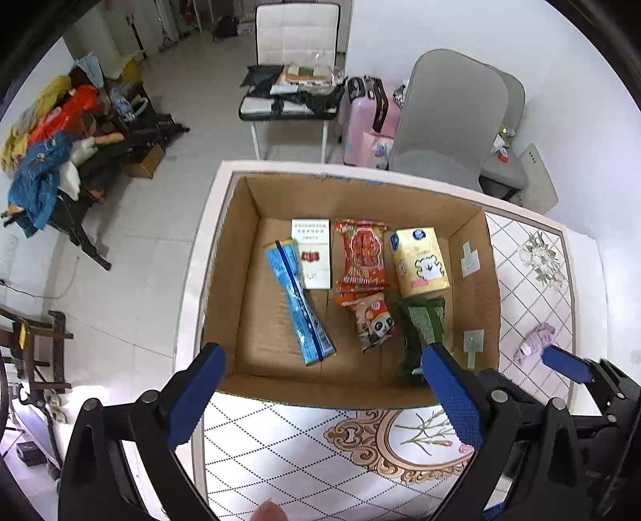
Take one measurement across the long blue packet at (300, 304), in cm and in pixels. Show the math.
True size ≈ 16.9 cm
Opposite edges: (278, 240), (321, 361)
Size in the image = sqrt((321 - 278)^2 + (361 - 240)^2) = 128 px
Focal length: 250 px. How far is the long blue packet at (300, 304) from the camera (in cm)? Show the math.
Depth = focal length * true size / size in the image = 250 * 16.9 / 128 = 33.0 cm
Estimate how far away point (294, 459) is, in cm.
27.9
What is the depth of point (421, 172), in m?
0.77
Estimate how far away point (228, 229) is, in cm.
27.0
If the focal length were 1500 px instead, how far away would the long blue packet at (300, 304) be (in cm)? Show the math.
Depth = focal length * true size / size in the image = 1500 * 16.9 / 128 = 198.0 cm
